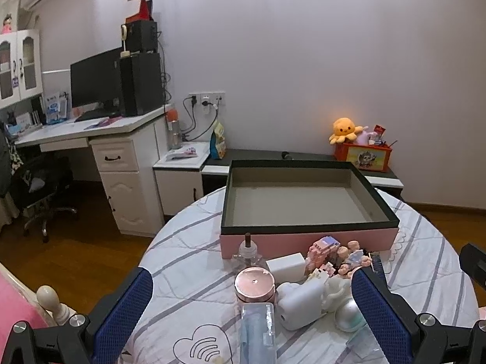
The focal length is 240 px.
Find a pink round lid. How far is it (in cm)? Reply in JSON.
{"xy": [255, 285], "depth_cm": 25.3}
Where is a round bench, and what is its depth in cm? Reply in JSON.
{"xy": [185, 239], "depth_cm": 38.2}
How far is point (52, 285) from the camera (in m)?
1.004
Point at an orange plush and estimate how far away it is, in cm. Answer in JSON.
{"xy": [346, 129], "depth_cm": 127.1}
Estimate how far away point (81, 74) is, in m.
1.236
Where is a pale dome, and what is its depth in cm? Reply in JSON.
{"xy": [349, 315], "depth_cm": 23.0}
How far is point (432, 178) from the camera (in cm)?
150.0
